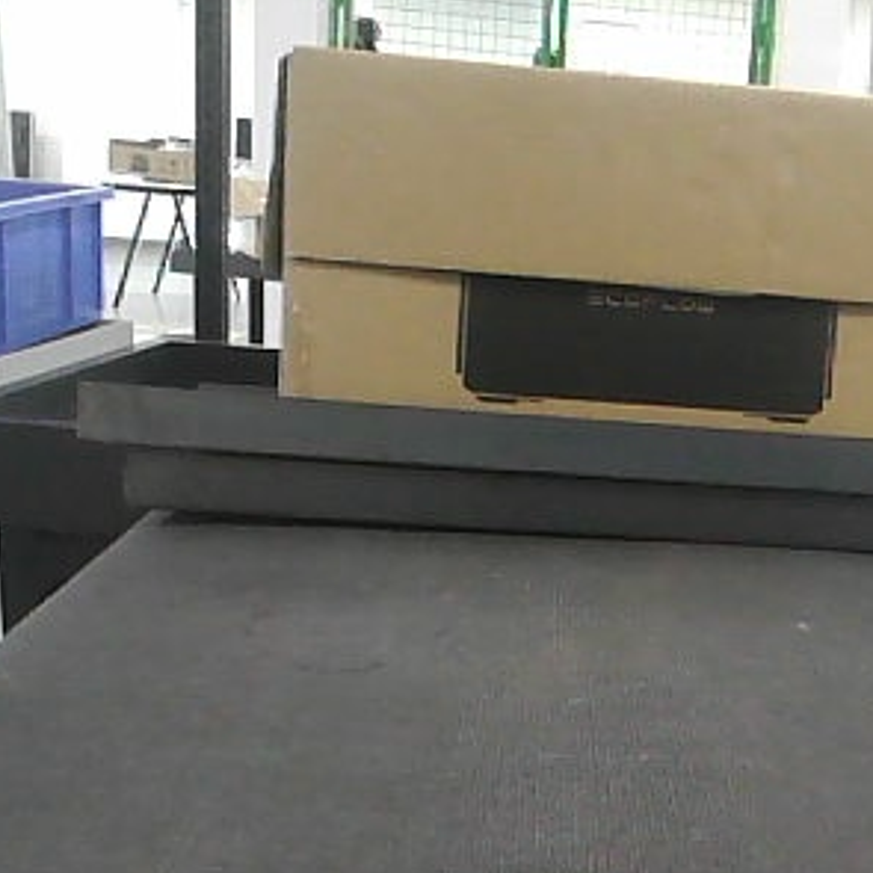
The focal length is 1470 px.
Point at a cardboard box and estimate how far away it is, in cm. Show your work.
Pixel: (510, 238)
Endpoints: (626, 417), (654, 81)
Apparent span = sqrt((654 - 626)^2 + (417 - 81)^2) = 337 px
Actual span ≈ 20.8 cm
Depth = focal length * actual span / apparent span = 1470 * 20.8 / 337 = 90.7 cm
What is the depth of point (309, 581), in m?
0.815
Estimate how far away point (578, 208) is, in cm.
90.9
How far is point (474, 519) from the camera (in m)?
0.934
